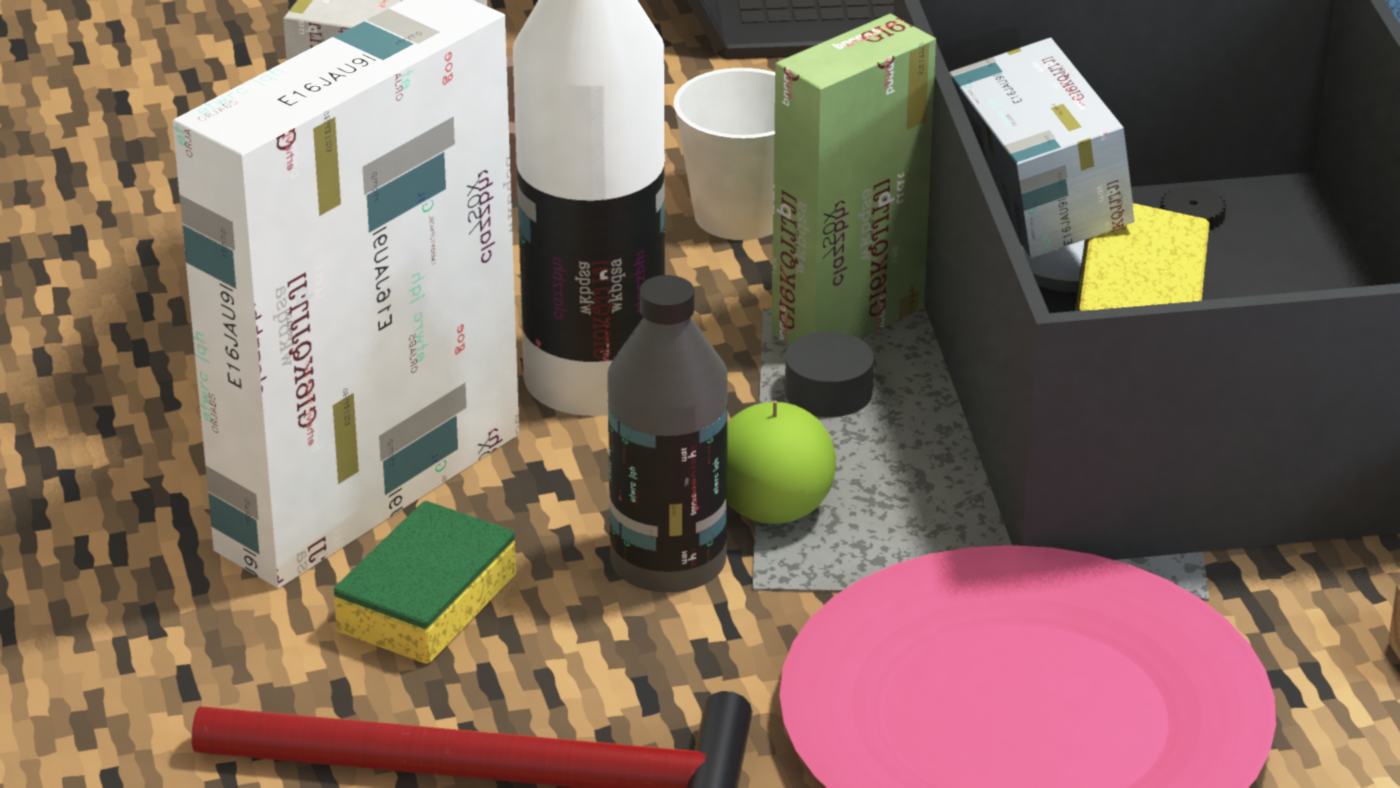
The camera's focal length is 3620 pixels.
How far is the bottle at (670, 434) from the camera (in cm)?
202.5
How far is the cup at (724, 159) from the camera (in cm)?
242.8
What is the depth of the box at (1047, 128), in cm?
241.3
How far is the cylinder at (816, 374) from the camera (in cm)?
220.5
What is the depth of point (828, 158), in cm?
217.3
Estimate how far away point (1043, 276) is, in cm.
228.4
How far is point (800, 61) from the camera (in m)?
2.165
